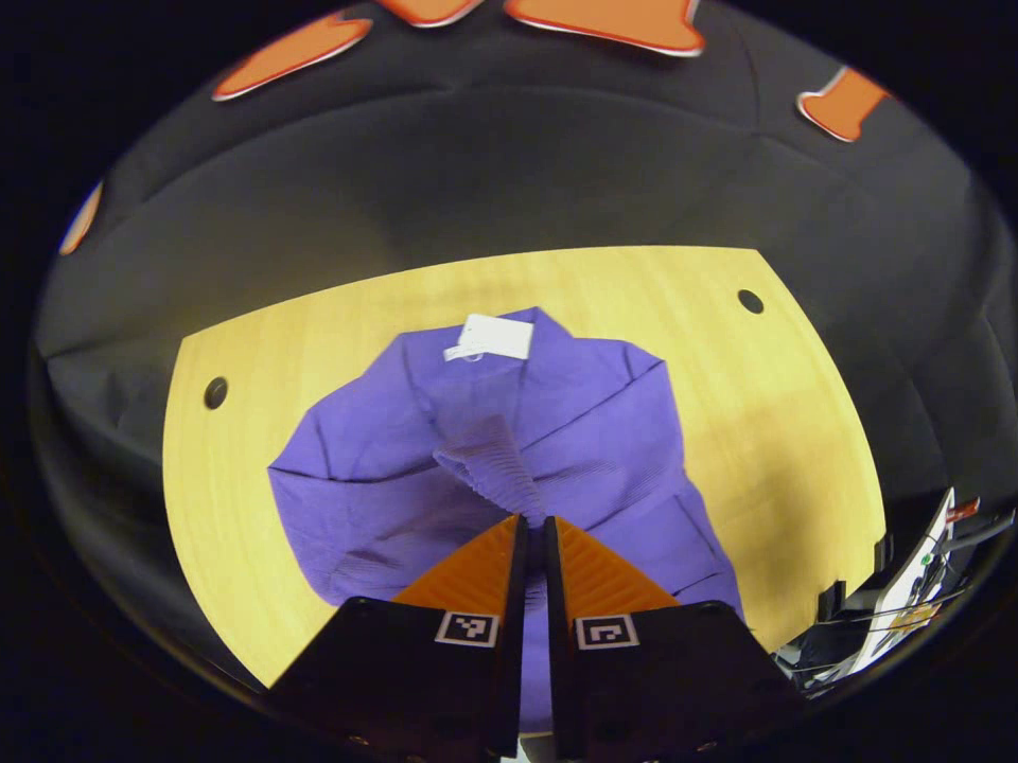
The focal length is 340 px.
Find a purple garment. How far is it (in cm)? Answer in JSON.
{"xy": [594, 445], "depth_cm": 29.9}
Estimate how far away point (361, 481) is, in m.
0.286
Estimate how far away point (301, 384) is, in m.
0.338
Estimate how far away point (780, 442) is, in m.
0.331
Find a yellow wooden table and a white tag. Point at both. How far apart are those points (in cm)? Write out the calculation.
Yellow wooden table: pixel (793, 423), depth ≈ 34.3 cm
White tag: pixel (489, 336), depth ≈ 36.0 cm
Offset in the image plane ≈ 39.7 cm
Depth offset = 36.0 - 34.3 = 1.7 cm
Distance = sqrt(offset in the image plane^2 + depth offset^2) = sqrt(39.7^2 + 1.7^2) = 39.7 cm
